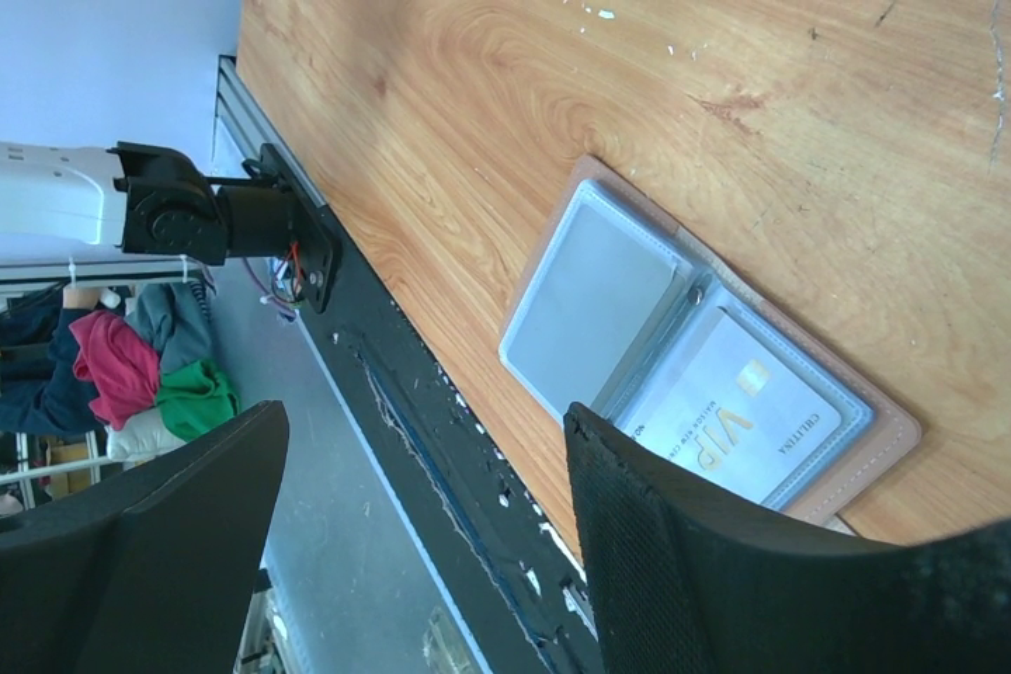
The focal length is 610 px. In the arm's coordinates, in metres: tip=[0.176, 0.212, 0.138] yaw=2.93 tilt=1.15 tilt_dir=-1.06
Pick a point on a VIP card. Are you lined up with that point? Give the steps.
VIP card: at (739, 423)
Where the gripper would land, going straight down: (699, 368)
Gap right in the picture ≈ 0.017 m
Gap up in the picture ≈ -0.016 m
Picture right, in the arm's axes = (cos(yaw), sin(yaw)) = (cos(2.93), sin(2.93)) = (-0.978, 0.210)
Picture up, in the arm's axes = (-sin(yaw), cos(yaw)) = (-0.210, -0.978)
Move = gap right × picture right + gap up × picture up = 0.017 × (-0.978, 0.210) + (-0.016) × (-0.210, -0.978) = (-0.013, 0.019) m
Target = tip + move = (0.176, 0.212) + (-0.013, 0.019) = (0.163, 0.231) m
Length of the move = √((-0.013)² + 0.019²) = 0.023 m
Lined up (within 0.02 m)? 0.023 ≥ 0.02, so no
